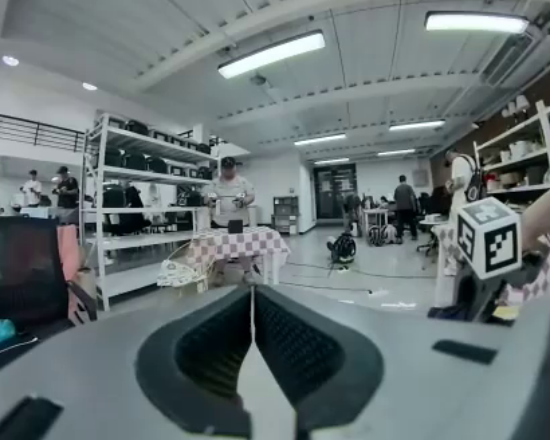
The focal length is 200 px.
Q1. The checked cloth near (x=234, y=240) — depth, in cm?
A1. Roughly 185.8 cm from the viewpoint.

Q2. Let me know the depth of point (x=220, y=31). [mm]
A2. Looks like 1408 mm.

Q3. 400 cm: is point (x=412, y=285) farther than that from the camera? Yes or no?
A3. no

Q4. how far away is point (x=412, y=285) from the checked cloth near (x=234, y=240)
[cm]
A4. approx 214.5 cm

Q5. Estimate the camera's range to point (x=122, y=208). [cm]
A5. The depth is 173.3 cm.

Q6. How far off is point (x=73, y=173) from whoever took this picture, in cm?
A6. It's roughly 494.4 cm from the lens.

